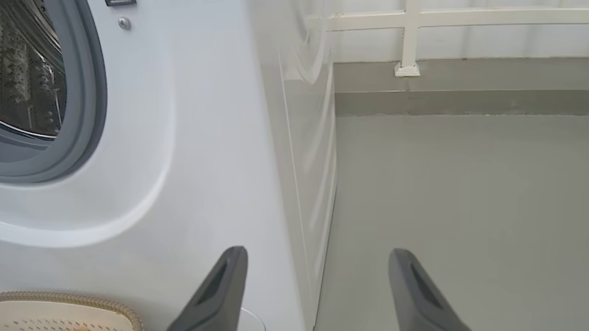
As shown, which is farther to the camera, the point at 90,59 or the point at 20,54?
the point at 20,54

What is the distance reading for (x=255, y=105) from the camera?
0.898 feet

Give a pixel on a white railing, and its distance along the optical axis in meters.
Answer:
(533,17), 0.929 meters

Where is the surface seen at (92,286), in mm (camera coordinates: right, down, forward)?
(-260, 156, 457)

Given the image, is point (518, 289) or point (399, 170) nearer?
point (518, 289)

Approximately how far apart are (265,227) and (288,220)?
0.02 meters

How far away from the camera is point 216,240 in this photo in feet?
1.21

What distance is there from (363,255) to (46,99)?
58.1 cm

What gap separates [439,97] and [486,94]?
116 millimetres

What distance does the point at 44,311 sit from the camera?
1.546 feet

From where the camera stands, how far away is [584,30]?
39.76 inches

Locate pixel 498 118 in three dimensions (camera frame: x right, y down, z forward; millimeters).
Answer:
(536, -123, 935)

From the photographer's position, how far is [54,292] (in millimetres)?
477

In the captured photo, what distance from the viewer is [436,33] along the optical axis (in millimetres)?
1095

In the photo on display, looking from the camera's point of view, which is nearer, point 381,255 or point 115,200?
point 115,200

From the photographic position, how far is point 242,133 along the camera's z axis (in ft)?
0.95

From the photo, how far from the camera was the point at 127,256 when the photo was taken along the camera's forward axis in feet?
1.33

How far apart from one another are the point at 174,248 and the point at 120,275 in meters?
0.10
